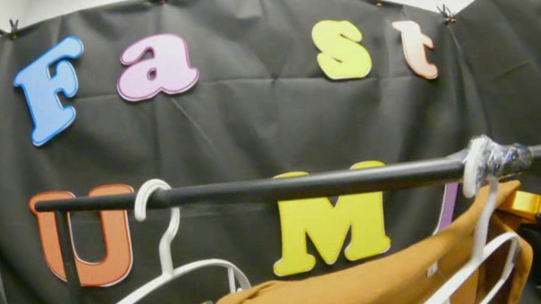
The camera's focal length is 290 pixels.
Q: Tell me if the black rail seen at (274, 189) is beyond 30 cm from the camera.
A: no
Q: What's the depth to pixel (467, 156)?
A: The scene depth at pixel (467, 156) is 14.1 cm.
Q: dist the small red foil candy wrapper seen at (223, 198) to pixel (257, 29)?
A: I can't tell, because I don't see any small red foil candy wrapper.
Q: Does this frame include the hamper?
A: no
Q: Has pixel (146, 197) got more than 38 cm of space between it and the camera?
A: no
